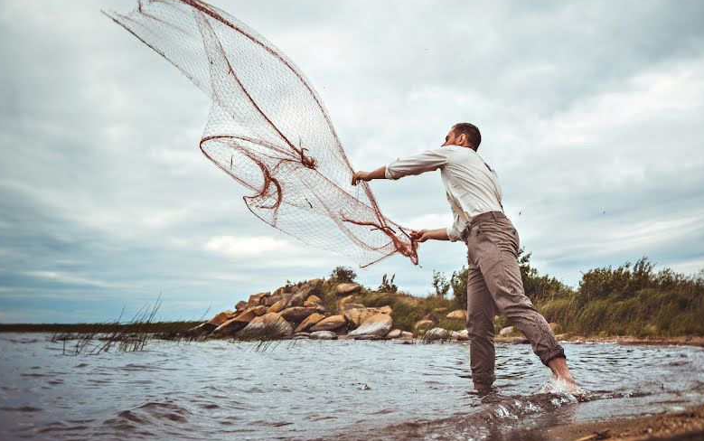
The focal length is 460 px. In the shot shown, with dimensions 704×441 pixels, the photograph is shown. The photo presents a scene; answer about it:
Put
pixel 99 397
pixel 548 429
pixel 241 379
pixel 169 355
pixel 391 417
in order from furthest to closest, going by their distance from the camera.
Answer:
pixel 169 355
pixel 241 379
pixel 99 397
pixel 391 417
pixel 548 429

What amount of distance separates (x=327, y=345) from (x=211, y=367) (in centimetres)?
627

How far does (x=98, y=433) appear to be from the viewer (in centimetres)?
358

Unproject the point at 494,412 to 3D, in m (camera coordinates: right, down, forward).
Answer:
(1.15, 1.55, 3.68)

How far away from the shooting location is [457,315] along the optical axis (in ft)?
58.1

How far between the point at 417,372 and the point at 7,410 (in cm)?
483

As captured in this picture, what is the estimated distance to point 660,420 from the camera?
240 cm

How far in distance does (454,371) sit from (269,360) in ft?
13.0

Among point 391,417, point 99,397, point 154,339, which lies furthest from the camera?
point 154,339

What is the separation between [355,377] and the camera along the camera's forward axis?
6.59 metres

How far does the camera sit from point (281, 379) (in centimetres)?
648

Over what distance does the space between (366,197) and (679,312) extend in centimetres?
448

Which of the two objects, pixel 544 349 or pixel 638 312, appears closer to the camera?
pixel 544 349

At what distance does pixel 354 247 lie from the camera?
6515 mm

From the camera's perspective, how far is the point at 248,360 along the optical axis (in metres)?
9.06

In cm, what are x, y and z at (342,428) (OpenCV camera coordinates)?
(-8, 165, 367)

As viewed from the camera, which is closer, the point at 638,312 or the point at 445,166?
the point at 445,166

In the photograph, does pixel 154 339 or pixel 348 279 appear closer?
pixel 154 339

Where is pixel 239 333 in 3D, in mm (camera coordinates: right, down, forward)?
(-4547, 4584, 18966)

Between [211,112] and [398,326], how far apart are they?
1495cm

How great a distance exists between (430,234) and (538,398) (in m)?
2.23

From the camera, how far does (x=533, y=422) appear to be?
3383mm

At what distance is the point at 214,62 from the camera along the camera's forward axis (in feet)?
17.9
